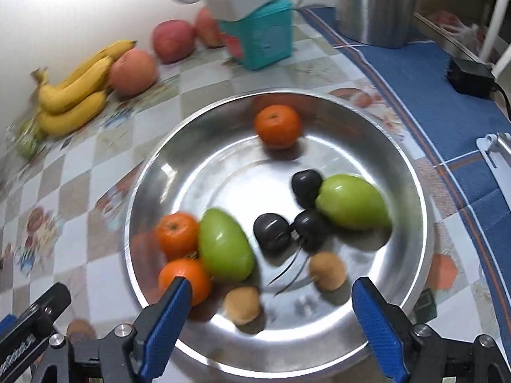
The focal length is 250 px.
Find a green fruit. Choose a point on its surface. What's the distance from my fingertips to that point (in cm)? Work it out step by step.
Where the fingertips would meet: pixel (272, 283), depth ≈ 12.9 cm
Green fruit: pixel (225, 249), depth ≈ 15.5 cm
Ahead = object depth - fingertip depth = 15.5 - 12.9 = 2.6 cm
Right of the fingertips ≈ -3.0 cm
Down from the fingertips ≈ -1.4 cm
Total distance = √(ahead² + right² + down²) = √(2.6² + (-3.0)² + (-1.4)²) = 4.2 cm
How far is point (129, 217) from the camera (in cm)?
17.7
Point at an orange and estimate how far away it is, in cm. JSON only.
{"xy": [276, 125], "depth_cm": 19.3}
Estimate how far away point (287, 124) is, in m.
0.193
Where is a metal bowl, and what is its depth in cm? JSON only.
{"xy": [213, 161], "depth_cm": 22.3}
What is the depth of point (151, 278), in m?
0.169
